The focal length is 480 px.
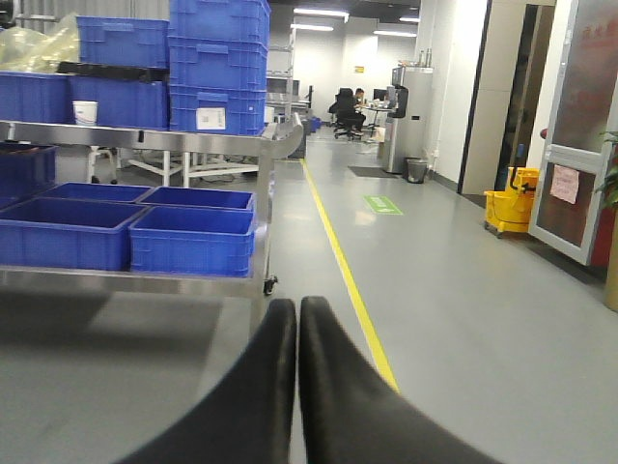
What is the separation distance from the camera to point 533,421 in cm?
163.9

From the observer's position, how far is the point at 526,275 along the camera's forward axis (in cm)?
302.9

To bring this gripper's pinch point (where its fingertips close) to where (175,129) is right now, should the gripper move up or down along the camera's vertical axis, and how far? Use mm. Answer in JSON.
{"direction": "up", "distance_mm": 311}

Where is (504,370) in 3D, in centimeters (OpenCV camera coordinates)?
(81.4, 63.8, 193.3)

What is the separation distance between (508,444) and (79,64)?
6.024 ft

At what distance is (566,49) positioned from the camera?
324.7 centimetres

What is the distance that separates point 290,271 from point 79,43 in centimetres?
161.0

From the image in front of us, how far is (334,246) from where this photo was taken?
3234 mm

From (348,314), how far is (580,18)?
250.8 cm

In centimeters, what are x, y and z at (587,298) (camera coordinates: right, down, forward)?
(162.4, 49.3, 274.2)

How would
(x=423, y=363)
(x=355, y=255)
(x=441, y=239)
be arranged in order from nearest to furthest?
(x=423, y=363), (x=355, y=255), (x=441, y=239)

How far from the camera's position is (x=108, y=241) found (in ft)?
5.187

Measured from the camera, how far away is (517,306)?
254.7 centimetres

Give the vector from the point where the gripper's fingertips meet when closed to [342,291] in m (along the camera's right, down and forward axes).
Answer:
(0.221, 0.397, 2.424)

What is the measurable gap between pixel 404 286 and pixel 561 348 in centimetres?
80.7

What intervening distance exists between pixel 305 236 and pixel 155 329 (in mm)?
1560

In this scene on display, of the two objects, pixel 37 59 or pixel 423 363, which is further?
pixel 423 363

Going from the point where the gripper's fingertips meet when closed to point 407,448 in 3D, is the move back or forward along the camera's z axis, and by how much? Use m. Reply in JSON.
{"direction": "back", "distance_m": 0.061}

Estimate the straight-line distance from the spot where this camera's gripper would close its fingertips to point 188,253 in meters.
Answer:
1.551

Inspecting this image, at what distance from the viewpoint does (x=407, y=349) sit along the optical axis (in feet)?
6.645

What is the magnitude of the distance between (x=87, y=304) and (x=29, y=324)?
252 mm

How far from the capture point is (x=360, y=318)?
7.411 feet

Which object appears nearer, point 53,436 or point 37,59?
point 53,436

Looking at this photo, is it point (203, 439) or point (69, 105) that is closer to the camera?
point (203, 439)

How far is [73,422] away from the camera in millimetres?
1448

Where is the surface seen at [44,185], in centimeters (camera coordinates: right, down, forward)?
(-109.0, -11.1, 204.5)

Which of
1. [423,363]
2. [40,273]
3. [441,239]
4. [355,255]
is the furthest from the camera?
[441,239]
